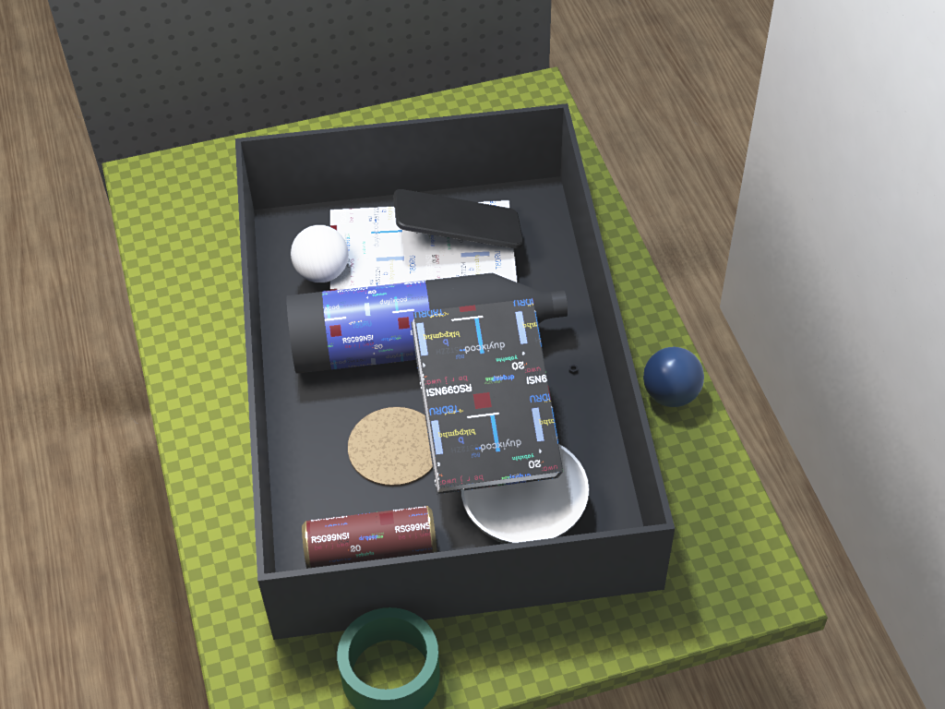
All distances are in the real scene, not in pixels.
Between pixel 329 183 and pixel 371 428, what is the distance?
1.171 feet

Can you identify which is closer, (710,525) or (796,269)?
(710,525)

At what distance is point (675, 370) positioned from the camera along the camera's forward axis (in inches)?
63.74

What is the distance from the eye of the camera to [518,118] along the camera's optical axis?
179.8 centimetres

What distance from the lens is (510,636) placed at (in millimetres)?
1498

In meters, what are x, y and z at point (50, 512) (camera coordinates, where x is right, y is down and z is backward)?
(-0.663, 0.249, -2.345)

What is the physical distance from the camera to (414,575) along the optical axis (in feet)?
4.714

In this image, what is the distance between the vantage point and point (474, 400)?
5.081ft

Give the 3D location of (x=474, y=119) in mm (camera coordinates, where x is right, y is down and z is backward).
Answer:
(3, -281, -1789)

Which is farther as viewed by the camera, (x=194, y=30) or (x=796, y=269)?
(x=796, y=269)

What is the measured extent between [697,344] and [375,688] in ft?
4.115

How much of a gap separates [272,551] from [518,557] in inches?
10.66

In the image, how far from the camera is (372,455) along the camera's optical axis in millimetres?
1626

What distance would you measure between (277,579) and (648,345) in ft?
1.788

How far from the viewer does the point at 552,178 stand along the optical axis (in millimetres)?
1884

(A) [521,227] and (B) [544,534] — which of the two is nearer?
(B) [544,534]

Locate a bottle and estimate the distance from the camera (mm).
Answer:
(389,316), 1638 mm

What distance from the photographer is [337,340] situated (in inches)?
64.39

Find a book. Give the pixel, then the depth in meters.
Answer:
[485, 396], 1.551 meters
